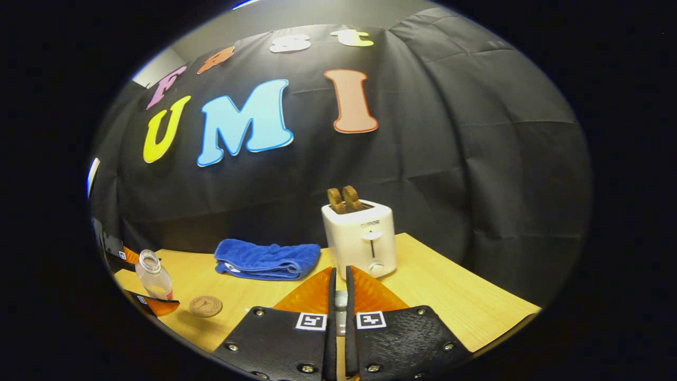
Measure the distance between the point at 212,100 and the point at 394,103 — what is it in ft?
2.253

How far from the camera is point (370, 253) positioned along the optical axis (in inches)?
11.68

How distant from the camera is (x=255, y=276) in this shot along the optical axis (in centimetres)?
34.2

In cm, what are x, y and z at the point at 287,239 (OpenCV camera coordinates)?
(-16.1, 16.3, 50.5)

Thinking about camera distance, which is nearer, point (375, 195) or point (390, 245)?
point (390, 245)

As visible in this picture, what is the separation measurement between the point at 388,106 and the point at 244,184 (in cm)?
57.4

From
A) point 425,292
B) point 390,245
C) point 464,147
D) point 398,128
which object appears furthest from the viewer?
point 398,128

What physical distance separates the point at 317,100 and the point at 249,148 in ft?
0.909

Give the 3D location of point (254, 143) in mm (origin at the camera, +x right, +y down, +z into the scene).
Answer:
(-247, -168, 435)

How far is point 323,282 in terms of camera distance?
0.112 m

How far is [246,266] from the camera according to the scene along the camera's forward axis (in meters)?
0.361

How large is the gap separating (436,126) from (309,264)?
611 millimetres

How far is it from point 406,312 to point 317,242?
48.6 centimetres

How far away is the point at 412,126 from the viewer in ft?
1.694

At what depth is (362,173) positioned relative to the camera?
531 millimetres

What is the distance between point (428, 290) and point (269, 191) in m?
0.483

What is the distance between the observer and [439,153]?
1.546 feet

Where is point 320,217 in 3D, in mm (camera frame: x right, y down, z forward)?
(-57, 82, 516)

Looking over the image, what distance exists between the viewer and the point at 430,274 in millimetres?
277

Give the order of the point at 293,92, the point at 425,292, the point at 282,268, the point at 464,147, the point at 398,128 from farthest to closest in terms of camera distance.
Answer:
the point at 398,128
the point at 293,92
the point at 464,147
the point at 282,268
the point at 425,292

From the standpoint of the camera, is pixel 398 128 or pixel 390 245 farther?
pixel 398 128

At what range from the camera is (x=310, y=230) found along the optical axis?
1.689 feet

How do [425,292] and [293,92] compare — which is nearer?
[425,292]
